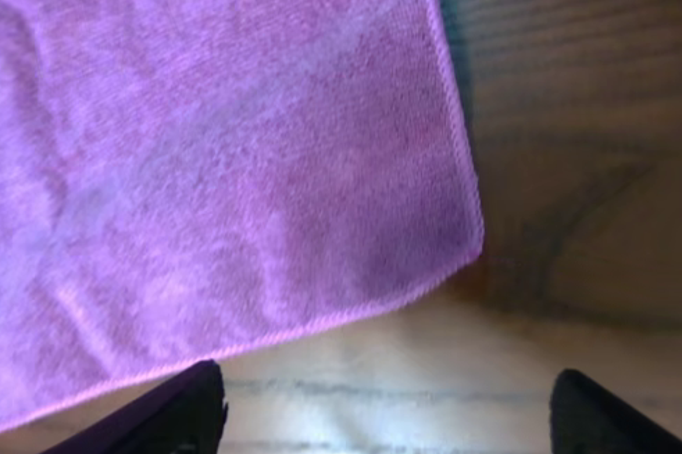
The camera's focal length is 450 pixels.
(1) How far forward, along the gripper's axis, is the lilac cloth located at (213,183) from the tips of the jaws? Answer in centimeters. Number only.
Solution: 7.0
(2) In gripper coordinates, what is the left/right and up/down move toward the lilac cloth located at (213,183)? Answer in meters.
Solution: 0.057 to the left; 0.025 up
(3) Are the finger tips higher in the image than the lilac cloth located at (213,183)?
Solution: no
